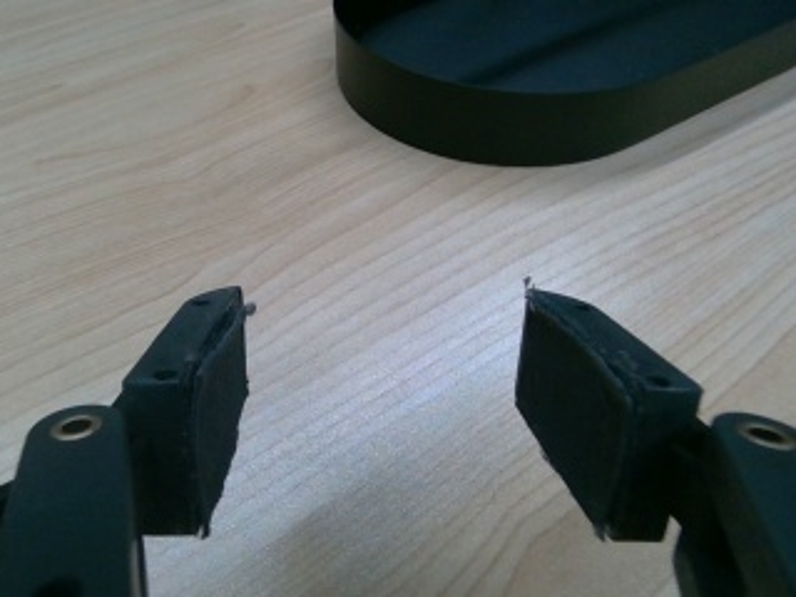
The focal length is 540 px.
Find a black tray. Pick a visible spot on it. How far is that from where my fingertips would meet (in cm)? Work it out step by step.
Where the fingertips would meet: pixel (377, 334), depth ≈ 11.4 cm
Black tray: pixel (555, 55), depth ≈ 24.6 cm
Ahead = object depth - fingertip depth = 24.6 - 11.4 = 13.2 cm
Right of the fingertips ≈ 9.3 cm
Down from the fingertips ≈ -11.9 cm
Total distance = √(ahead² + right² + down²) = √(13.2² + 9.3² + (-11.9)²) = 20.1 cm
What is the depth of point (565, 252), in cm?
17.5
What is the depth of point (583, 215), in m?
0.185
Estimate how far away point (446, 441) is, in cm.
13.7
